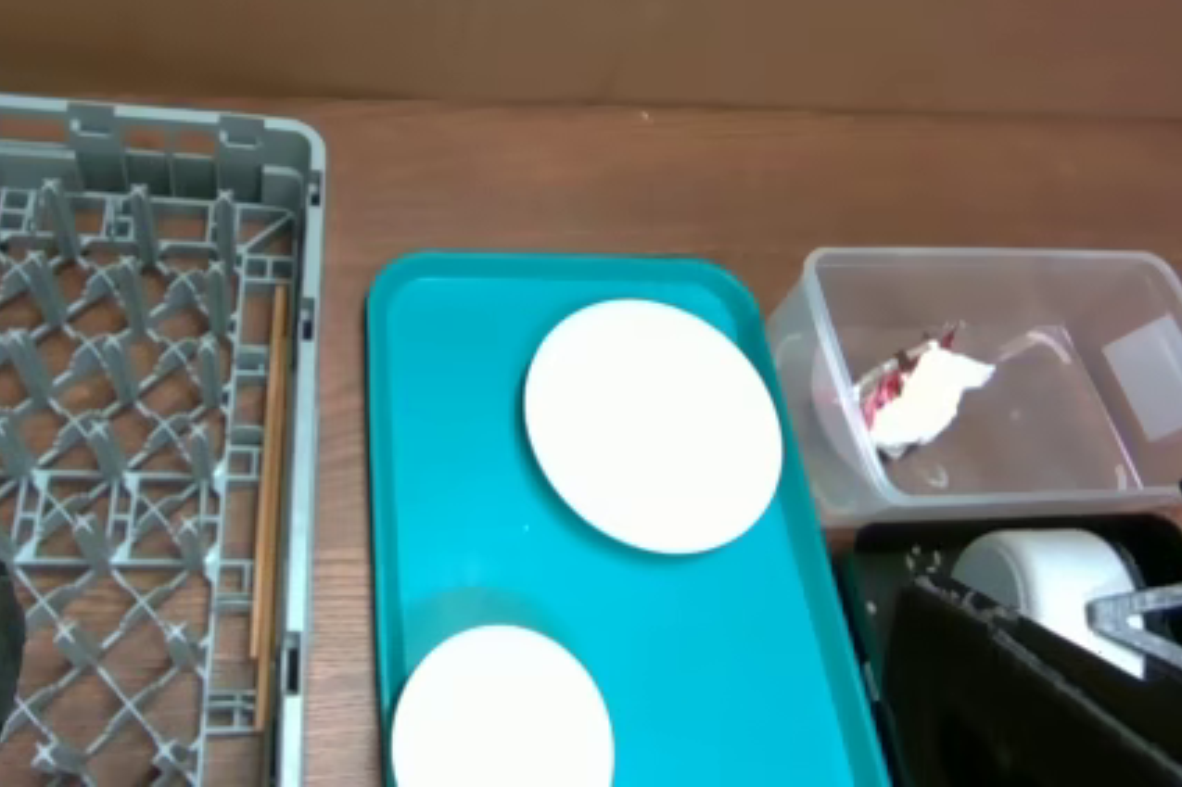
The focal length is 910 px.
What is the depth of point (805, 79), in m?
0.803
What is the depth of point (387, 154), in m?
0.726
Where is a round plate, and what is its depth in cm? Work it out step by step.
Location: (654, 424)
Edges: (653, 304), (653, 552)
Apparent size = 552 − 304 = 248 px
Physical size ≈ 17.8 cm
Distance = focal length × physical size / apparent size = 910 × 17.8 / 248 = 65.3 cm
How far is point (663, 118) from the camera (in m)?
0.804
